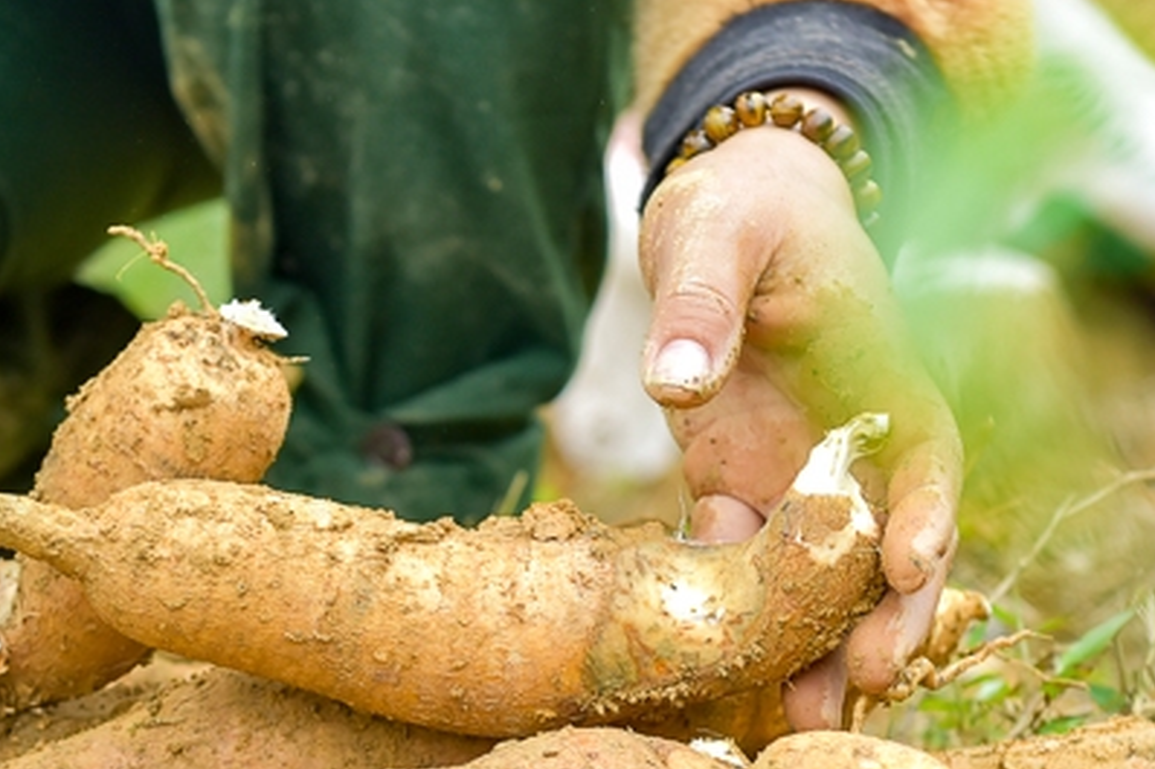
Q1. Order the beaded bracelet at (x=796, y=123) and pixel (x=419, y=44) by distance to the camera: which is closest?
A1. The beaded bracelet at (x=796, y=123).

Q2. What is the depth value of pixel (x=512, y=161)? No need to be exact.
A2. About 100 cm.

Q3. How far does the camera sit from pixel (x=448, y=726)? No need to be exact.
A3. About 73 cm.

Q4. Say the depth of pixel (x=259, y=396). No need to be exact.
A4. About 74 cm.

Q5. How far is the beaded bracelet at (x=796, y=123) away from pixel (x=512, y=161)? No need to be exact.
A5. About 21 cm.

